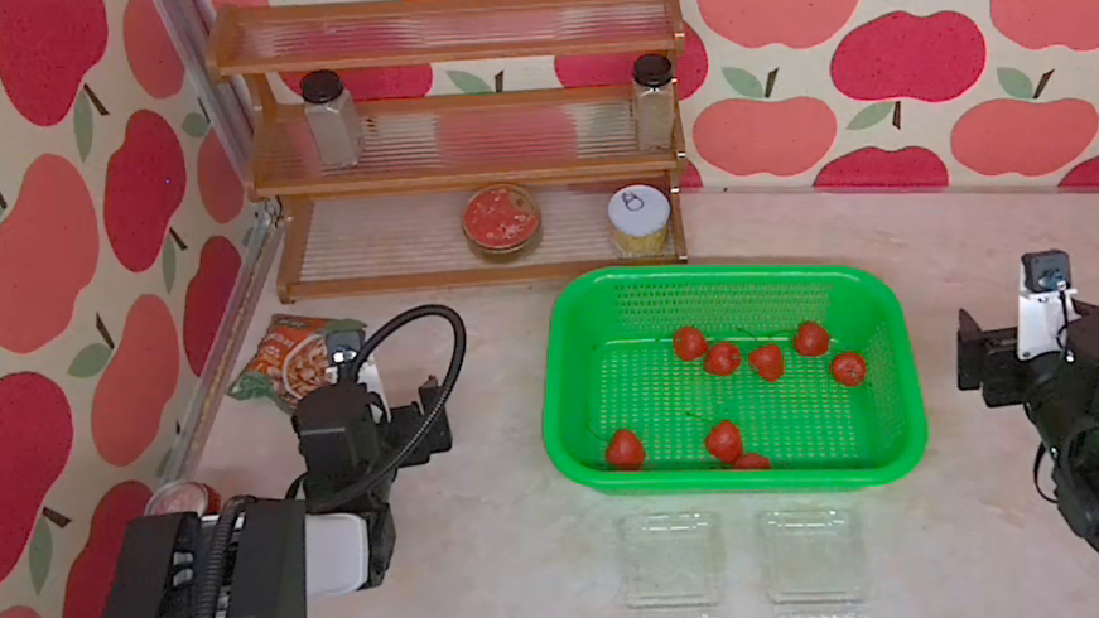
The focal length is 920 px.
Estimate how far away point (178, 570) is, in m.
0.53
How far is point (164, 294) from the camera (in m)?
1.02
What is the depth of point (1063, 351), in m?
0.70
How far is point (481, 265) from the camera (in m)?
1.15
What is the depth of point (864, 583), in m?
0.90
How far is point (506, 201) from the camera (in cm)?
115.4
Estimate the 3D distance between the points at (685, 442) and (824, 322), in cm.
21.3
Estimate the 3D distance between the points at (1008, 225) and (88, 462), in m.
1.08
